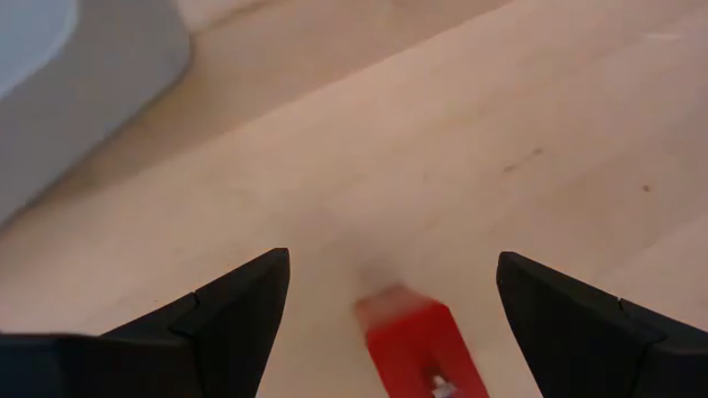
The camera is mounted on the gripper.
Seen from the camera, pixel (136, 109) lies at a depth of 15 cm.
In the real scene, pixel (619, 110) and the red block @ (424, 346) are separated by 17 cm, point to point.
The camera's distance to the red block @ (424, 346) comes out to 11 cm.
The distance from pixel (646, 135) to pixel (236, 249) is 21 cm.
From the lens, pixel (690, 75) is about 19 cm away.
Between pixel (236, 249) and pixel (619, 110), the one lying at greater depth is pixel (619, 110).
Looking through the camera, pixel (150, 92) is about 15 cm away.
